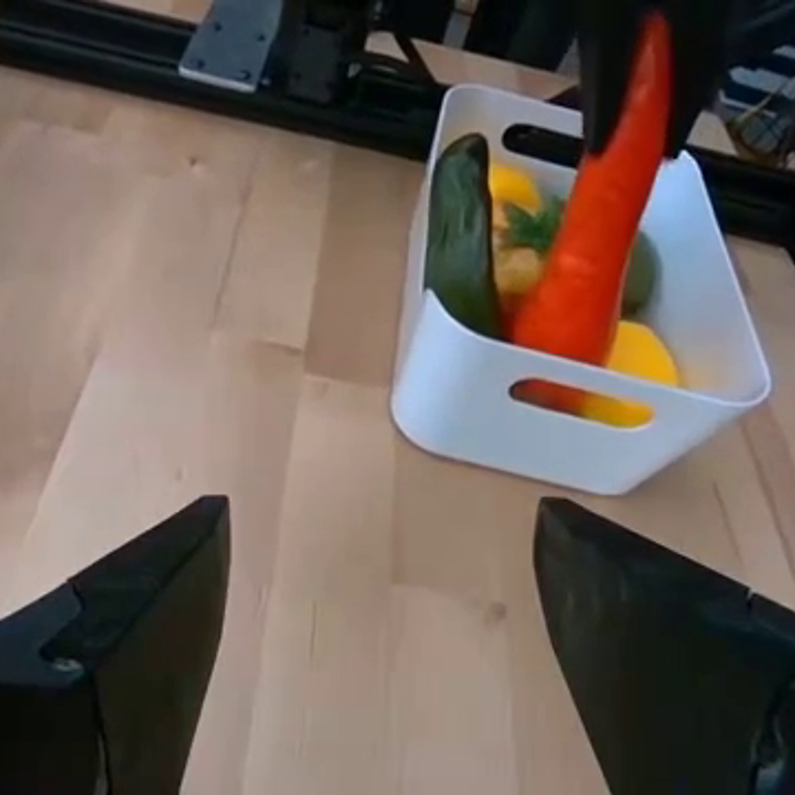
Are my jaws positioned on the right of the green vegetable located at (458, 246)? Write 1 for yes and 0 for no.

0

Given the location of the green vegetable located at (458, 246), what camera-frame translation (left/right, up/down, forward/back) would bring the carrot located at (570, 310) to it?

Left 3.8 cm, up 3.0 cm, forward 2.5 cm.

